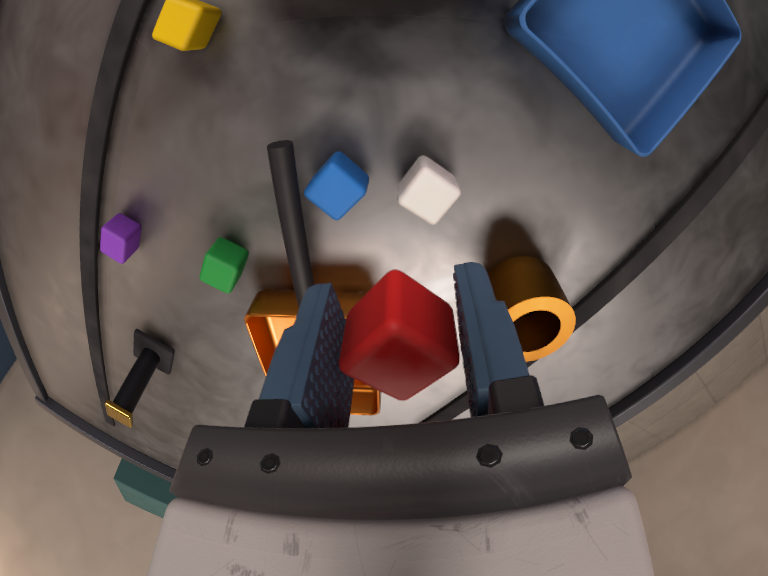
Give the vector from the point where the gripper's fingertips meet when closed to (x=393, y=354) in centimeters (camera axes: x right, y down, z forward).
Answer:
(-0.4, 1.0, -3.0)

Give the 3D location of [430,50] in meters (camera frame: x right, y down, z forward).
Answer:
(0.027, -0.140, 0.171)

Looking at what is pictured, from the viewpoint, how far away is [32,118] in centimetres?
17.7

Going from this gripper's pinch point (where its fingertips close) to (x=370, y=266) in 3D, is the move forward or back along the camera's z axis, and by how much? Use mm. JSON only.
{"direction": "forward", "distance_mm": 140}

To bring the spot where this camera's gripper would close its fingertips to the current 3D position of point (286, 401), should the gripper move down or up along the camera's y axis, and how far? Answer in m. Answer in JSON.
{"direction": "down", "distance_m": 0.019}

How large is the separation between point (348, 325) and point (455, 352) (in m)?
0.038

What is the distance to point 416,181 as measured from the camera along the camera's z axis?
0.196m

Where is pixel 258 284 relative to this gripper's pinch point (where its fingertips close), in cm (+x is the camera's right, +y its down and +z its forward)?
(-11.5, -1.2, 15.6)

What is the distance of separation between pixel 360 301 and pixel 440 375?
38 millimetres

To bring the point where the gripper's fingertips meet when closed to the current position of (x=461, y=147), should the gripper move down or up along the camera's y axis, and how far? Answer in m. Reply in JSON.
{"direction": "up", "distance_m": 0.100}

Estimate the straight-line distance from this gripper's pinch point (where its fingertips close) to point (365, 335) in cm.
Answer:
3.1

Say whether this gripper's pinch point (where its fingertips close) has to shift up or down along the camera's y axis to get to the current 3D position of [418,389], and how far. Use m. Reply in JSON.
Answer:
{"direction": "down", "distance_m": 0.024}

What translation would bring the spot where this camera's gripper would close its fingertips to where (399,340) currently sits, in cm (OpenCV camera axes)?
(-0.2, 0.5, -3.4)

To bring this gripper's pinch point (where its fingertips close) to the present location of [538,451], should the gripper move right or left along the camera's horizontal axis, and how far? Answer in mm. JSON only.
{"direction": "right", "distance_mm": 21}

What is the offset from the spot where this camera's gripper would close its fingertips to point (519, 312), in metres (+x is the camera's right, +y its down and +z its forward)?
(0.087, 0.008, 0.097)

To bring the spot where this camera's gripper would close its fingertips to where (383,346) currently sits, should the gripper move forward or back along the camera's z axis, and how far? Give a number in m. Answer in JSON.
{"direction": "back", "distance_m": 0.032}

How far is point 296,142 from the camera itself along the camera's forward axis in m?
0.211

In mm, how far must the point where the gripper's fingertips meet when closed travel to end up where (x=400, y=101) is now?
139

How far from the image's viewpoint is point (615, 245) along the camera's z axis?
0.802 feet

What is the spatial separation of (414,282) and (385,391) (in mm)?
38
